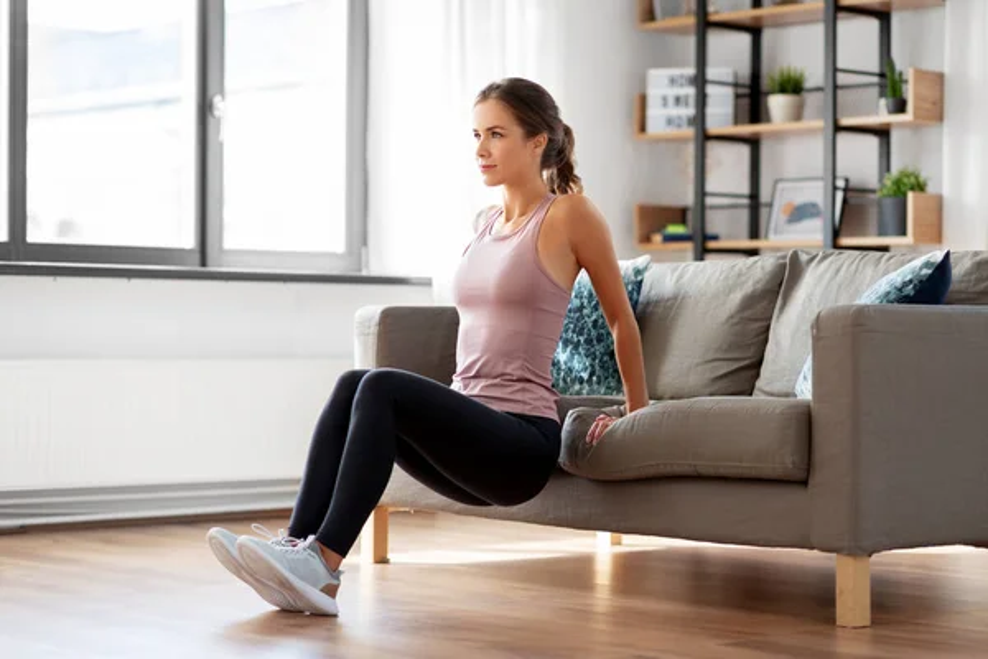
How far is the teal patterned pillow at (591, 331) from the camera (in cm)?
403.9
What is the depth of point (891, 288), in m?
3.33
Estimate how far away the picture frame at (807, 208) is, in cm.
585.9
